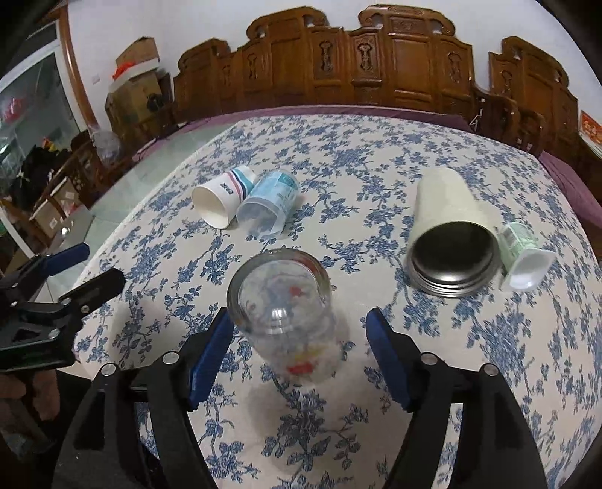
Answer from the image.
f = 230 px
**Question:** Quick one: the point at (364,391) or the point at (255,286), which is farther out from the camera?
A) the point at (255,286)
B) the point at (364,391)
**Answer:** B

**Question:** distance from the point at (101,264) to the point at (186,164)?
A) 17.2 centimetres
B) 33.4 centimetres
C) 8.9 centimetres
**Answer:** B

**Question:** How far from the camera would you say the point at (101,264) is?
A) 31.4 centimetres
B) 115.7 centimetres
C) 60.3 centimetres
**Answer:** A

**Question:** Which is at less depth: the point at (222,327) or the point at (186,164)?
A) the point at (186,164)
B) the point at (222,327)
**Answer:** B

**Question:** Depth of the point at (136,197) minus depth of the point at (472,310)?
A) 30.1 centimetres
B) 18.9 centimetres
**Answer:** A

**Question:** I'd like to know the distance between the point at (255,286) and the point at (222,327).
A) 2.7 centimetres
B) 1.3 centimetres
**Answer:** A

